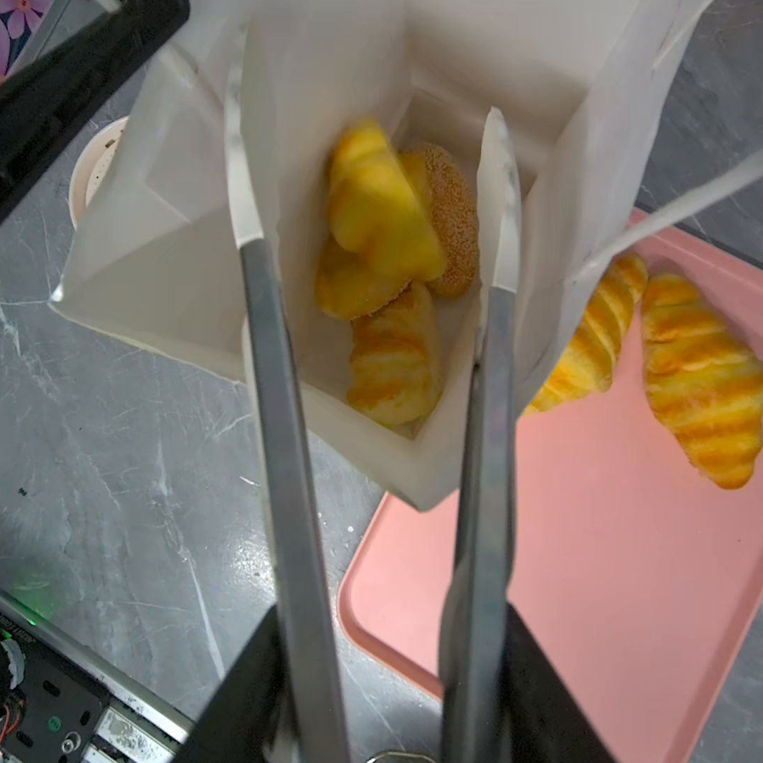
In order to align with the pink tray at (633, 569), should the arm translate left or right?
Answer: Right
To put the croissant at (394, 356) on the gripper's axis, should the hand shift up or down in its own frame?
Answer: Down
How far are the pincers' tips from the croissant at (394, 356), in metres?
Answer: 0.220 metres
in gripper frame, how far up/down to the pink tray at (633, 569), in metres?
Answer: 0.207 metres down
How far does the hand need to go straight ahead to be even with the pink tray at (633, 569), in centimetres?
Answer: 18.7 centimetres
